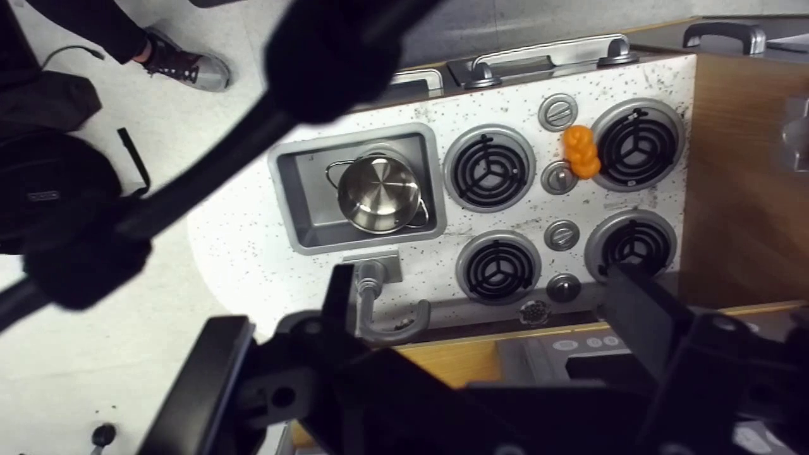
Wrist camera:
how wide would u say the silver pot is
In centimeters, please. Answer in a sentence. From the image, the width of the silver pot is estimated at 13.1 centimeters.
Camera distance of the silver pot (centimeters)? Answer in a sentence. The camera sees the silver pot at a depth of 72.5 centimeters.
